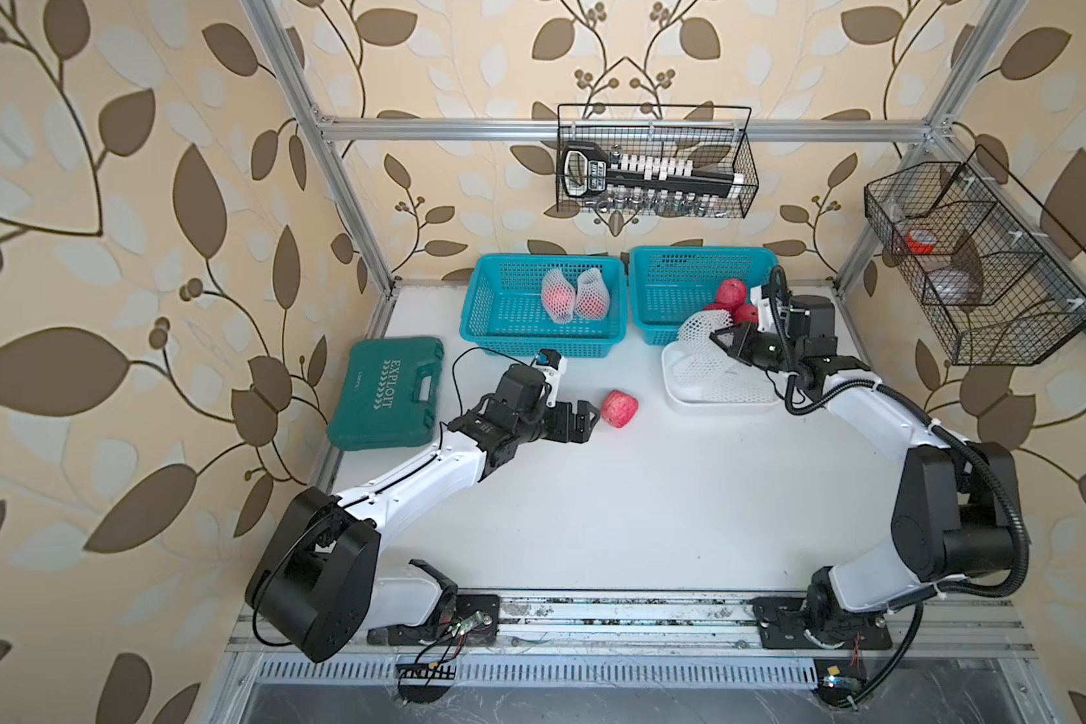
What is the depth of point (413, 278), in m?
1.274
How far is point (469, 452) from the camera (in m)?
0.584
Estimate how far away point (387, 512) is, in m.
0.466
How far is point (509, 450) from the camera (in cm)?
64.4
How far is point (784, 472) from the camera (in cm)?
90.3
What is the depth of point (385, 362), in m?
1.013
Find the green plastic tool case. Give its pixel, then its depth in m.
(389, 396), 0.965 m
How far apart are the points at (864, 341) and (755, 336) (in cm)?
54.9
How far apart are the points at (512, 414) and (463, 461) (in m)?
0.109
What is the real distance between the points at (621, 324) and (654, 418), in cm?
20.8
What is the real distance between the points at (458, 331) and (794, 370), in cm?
65.1
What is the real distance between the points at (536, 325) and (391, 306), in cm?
38.0
